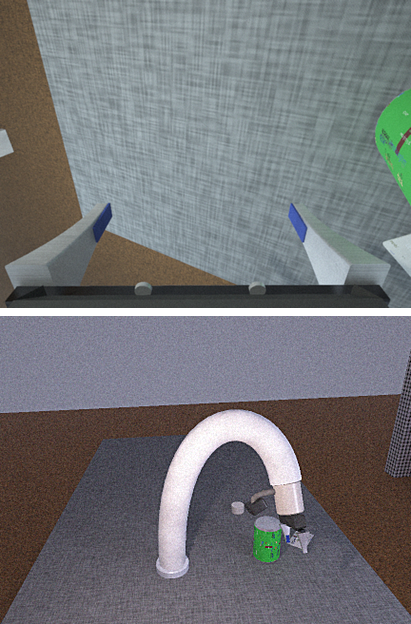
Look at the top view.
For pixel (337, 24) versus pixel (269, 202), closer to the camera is pixel (337, 24).
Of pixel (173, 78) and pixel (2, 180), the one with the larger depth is pixel (2, 180).
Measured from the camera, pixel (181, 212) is 0.311 meters away.
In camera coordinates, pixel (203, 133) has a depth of 0.246 meters.
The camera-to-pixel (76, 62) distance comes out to 0.271 meters.
